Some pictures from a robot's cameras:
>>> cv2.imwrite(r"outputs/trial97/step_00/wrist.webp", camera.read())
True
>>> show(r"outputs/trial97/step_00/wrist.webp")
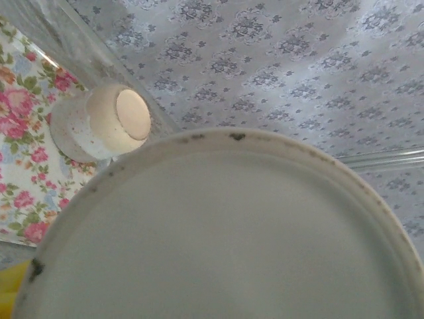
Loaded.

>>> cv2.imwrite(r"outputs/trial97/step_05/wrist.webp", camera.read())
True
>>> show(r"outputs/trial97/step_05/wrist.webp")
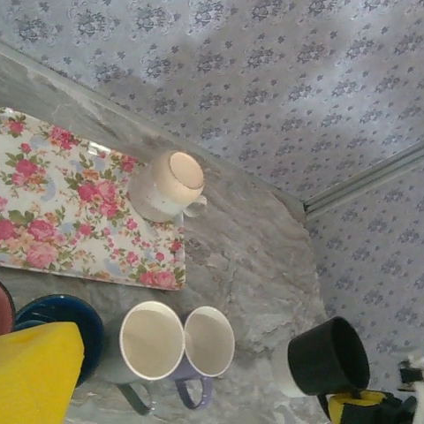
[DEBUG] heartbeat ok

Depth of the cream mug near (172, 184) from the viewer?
About 50.3 centimeters from the camera.

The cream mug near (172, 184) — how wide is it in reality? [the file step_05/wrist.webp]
It measures about 12.2 centimeters.

